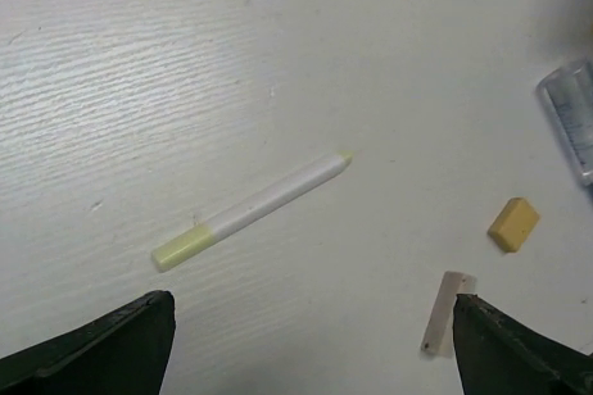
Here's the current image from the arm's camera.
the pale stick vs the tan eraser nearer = the pale stick
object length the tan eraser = 4 centimetres
